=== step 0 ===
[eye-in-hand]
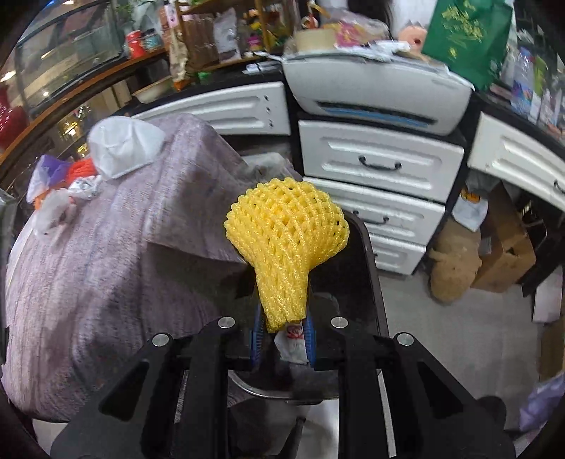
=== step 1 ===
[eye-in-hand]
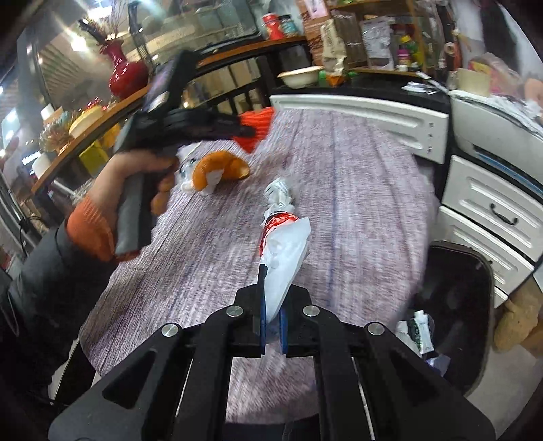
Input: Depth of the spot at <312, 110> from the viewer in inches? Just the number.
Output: 21.5
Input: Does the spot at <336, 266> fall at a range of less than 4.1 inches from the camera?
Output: Nope.
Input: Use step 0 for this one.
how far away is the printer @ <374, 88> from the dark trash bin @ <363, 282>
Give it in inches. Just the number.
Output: 14.5
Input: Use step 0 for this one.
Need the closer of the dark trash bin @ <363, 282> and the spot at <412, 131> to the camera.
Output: dark trash bin @ <363, 282>
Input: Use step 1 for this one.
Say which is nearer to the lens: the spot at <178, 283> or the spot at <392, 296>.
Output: spot at <392, 296>
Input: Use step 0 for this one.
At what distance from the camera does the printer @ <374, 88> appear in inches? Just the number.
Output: 13.3
